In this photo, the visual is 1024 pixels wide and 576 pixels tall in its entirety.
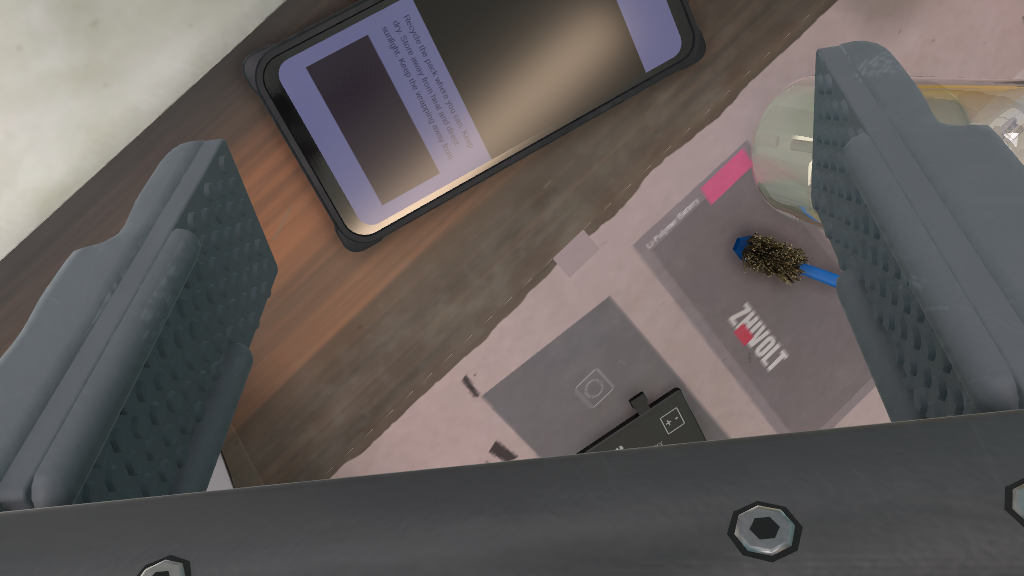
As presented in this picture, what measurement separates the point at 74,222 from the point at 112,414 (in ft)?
0.814

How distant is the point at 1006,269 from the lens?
9.0 centimetres

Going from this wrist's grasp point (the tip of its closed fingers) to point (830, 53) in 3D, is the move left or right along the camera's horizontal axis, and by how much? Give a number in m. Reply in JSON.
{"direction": "right", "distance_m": 0.046}

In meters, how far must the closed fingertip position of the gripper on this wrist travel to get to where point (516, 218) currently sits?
0.220

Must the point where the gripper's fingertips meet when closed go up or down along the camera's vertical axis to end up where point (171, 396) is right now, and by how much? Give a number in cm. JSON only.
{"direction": "down", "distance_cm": 3.5}

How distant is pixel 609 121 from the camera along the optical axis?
374 mm

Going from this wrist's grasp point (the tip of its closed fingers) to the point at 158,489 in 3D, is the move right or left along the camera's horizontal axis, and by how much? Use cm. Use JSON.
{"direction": "left", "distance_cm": 4.7}

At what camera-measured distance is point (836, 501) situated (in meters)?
0.061

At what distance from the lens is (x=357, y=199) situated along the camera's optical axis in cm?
34.0

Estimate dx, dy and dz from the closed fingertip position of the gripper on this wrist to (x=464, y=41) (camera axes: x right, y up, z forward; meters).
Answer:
(-0.020, 0.072, 0.185)

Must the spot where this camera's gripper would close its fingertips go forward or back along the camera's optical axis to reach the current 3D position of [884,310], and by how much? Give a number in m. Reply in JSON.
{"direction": "back", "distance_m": 0.036}

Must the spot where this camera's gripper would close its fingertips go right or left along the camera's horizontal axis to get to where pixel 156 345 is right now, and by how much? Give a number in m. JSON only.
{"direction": "left", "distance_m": 0.049}

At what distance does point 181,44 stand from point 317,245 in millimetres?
767

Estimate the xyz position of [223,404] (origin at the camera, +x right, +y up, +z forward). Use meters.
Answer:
(-0.042, -0.017, 0.132)

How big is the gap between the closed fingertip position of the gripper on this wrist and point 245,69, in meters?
0.199

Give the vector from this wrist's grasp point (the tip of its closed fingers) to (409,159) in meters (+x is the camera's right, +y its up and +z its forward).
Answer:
(-0.041, 0.029, 0.190)

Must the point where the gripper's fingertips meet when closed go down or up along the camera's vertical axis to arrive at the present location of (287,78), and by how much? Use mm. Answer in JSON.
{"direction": "up", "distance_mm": 55}

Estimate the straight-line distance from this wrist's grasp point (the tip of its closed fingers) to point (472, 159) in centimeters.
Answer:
20.1

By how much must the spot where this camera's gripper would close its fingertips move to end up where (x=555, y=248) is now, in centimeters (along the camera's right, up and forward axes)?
(1.7, -0.4, 22.8)

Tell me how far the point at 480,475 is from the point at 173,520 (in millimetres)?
24
